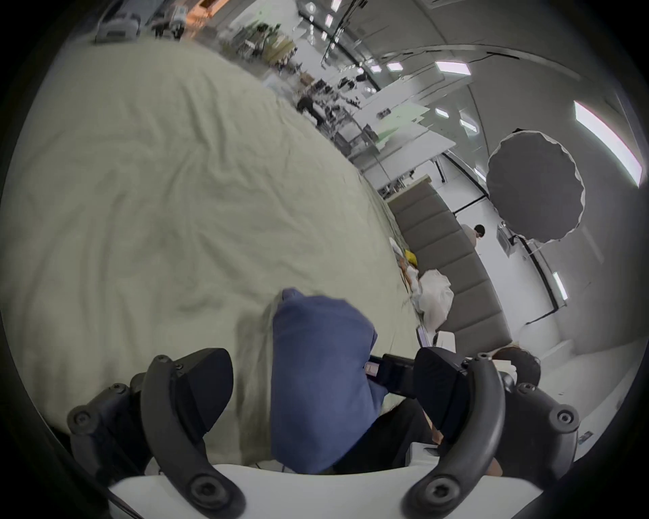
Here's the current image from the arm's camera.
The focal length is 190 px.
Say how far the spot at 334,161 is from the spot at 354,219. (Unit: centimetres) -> 35.8
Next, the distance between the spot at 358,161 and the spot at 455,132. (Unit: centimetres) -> 600.9
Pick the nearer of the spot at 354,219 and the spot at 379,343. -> spot at 379,343
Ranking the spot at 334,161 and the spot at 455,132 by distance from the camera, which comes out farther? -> spot at 455,132
